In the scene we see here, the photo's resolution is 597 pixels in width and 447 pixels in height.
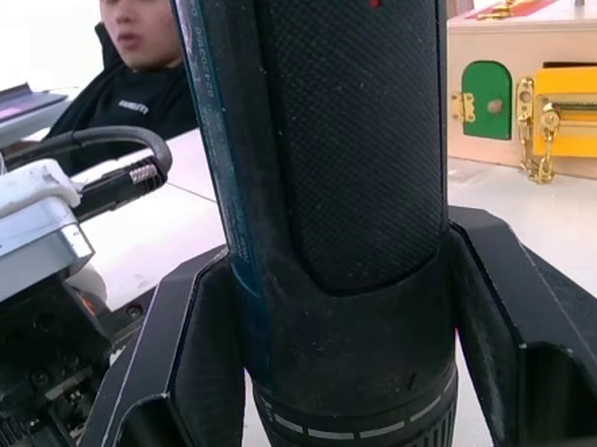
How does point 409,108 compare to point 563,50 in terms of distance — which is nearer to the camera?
point 409,108

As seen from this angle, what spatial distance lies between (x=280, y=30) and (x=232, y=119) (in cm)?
1.2

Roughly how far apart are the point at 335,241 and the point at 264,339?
20mm

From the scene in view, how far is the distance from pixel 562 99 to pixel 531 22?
0.206 ft

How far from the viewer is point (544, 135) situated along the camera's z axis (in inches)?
15.55

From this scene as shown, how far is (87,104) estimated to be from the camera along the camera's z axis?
3.267ft

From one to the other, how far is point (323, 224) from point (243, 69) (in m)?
0.022

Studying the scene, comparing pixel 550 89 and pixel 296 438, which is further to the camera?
pixel 550 89

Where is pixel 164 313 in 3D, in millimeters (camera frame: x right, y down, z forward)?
(-19, 13, 75)

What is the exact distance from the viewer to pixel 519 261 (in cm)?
7.2

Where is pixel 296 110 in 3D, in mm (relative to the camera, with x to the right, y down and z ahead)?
(0, -14, 64)

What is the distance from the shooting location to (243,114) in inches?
2.57

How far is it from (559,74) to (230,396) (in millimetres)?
386

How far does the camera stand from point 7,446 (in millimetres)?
165

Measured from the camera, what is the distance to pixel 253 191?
0.228 ft

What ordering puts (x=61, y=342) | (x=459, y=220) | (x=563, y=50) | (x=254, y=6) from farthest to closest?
(x=563, y=50) > (x=61, y=342) > (x=459, y=220) > (x=254, y=6)

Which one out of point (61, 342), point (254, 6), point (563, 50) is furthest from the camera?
point (563, 50)

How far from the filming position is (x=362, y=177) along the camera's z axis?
0.227 ft

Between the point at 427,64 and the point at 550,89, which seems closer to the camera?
the point at 427,64

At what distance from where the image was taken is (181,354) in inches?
2.60

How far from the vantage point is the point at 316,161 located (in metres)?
0.067

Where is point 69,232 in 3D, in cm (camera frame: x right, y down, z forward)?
(-6.1, 0.3, 13.9)
